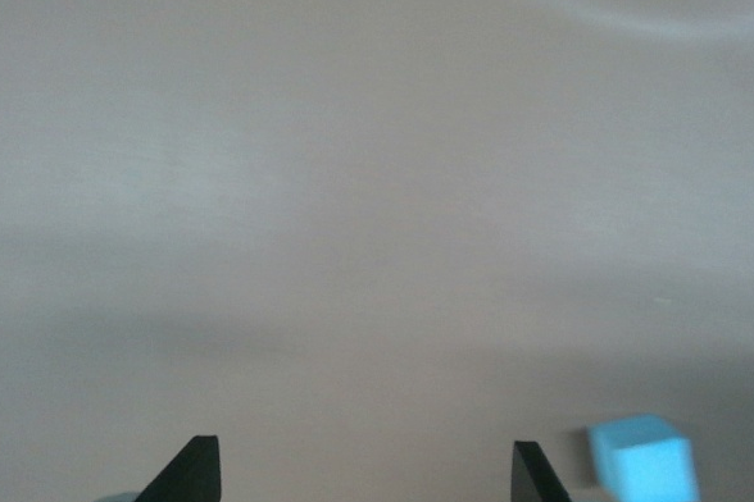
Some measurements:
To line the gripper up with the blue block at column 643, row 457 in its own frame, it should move 0.224 meters to the right and 0.116 meters down.
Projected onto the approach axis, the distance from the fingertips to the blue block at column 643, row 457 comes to 0.258 meters.
